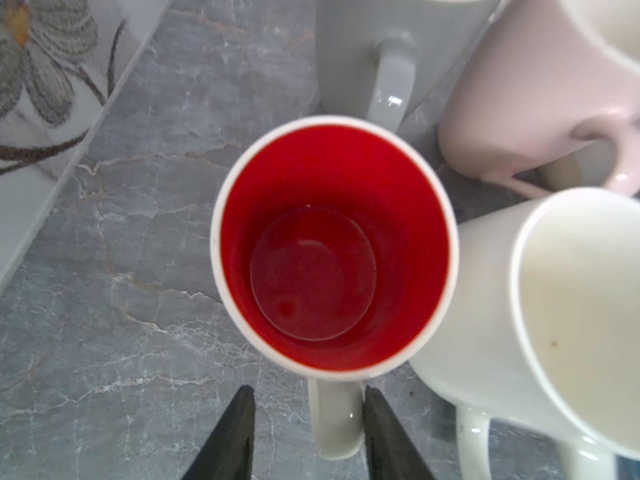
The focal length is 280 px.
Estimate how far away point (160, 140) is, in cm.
18.0
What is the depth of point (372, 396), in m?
0.086
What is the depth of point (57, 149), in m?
0.174
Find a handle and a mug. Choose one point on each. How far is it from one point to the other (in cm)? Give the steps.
Handle: at (394, 80), depth ≈ 10.2 cm
Mug: at (611, 297), depth ≈ 11.8 cm
Offset across the image ≈ 12.4 cm
Depth offset = 11.8 - 10.2 = 1.6 cm
Total distance = √(offset across the image² + depth offset²) = √(12.4² + 1.6²) = 12.5 cm
